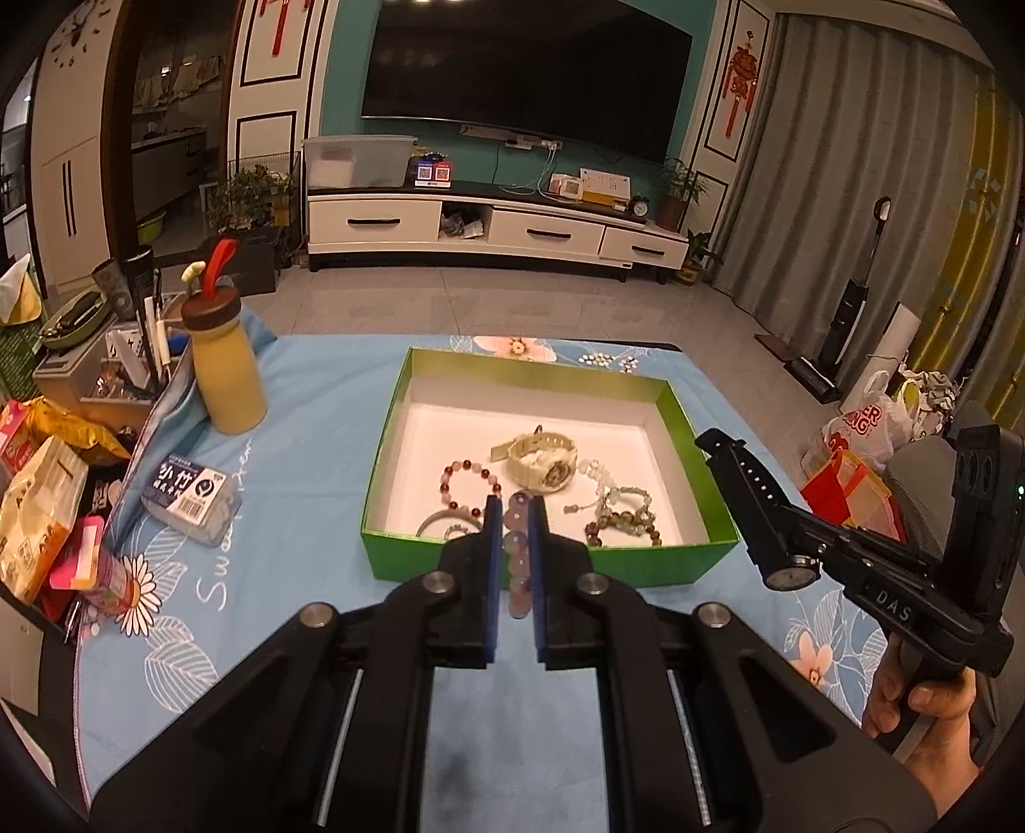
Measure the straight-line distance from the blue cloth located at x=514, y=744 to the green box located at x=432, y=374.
333 millimeters.

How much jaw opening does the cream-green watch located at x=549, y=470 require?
65 millimeters.

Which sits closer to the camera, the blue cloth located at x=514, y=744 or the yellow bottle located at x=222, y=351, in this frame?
The blue cloth.

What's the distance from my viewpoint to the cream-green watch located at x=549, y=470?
334 millimeters.

